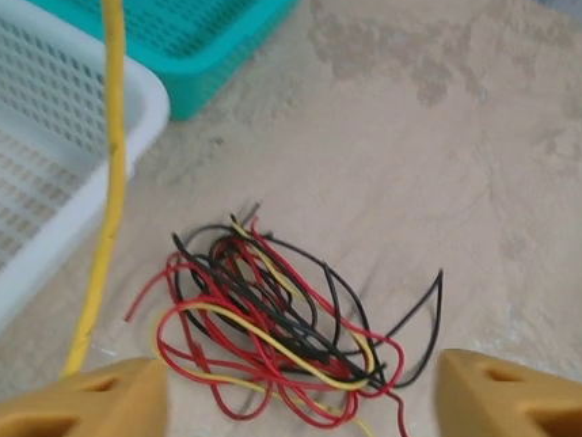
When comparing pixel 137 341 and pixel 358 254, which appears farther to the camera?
pixel 358 254

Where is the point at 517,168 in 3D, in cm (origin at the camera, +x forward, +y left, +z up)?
(46.0, -19.9, 4.4)

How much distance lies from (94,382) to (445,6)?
0.570 meters

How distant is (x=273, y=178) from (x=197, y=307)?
0.131m

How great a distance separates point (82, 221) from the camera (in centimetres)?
27.4

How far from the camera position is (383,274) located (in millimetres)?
396

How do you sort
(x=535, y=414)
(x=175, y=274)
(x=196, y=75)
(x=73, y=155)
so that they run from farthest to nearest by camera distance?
(x=73, y=155) > (x=175, y=274) > (x=196, y=75) > (x=535, y=414)

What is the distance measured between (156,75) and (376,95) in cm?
22.2

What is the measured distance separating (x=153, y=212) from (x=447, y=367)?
0.335 m

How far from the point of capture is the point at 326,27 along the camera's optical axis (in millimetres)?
514

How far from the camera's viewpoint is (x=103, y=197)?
28.2cm

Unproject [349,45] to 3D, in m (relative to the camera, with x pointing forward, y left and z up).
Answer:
(0.507, -0.057, 0.169)

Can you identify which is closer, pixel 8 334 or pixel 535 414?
pixel 535 414

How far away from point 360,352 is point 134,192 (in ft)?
0.665

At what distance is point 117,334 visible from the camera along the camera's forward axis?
0.352 meters

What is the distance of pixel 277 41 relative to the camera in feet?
1.629

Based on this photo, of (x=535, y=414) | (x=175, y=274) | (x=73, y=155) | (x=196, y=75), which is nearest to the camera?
(x=535, y=414)

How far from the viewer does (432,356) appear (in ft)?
1.223

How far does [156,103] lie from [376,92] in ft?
0.774

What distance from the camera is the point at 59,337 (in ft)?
1.138

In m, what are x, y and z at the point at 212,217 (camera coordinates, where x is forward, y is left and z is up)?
(0.401, 0.059, 0.001)

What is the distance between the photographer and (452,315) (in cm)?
38.8

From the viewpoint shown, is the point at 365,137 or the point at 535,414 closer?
the point at 535,414
